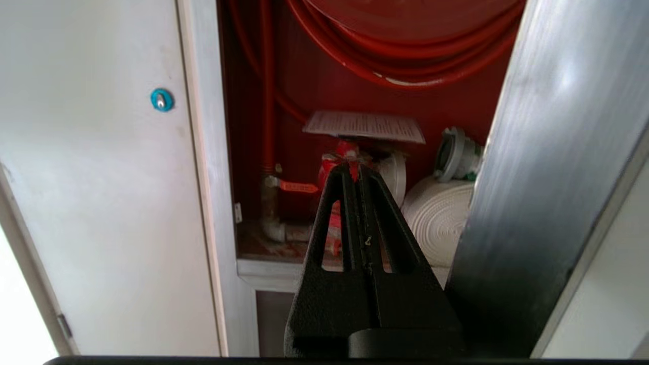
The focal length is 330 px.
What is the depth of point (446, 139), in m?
0.646
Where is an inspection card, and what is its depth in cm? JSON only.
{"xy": [364, 125], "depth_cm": 57.0}
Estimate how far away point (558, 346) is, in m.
0.672
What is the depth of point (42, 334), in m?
1.061
